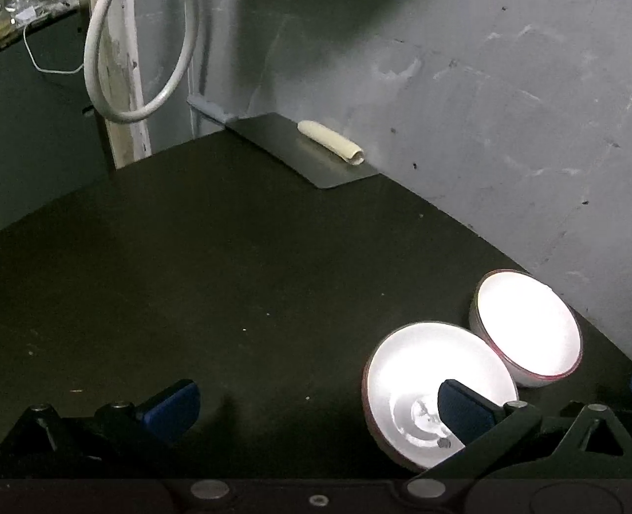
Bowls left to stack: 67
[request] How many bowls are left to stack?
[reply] 67 bowls
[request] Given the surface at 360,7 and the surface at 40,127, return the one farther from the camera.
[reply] The surface at 40,127, I'd say.
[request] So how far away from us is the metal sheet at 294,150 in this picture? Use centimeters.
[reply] It's 39.6 cm away.
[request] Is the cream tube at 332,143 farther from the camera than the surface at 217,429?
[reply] yes
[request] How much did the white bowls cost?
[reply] The photo can't show what the bowls cost, so I can't tell.
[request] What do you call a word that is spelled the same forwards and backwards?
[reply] A word that reads the same in both directions is called a palindrome.
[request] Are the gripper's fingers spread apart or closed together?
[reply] The gripper's fingers are spread wide apart.
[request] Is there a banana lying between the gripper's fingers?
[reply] No, there isn't.
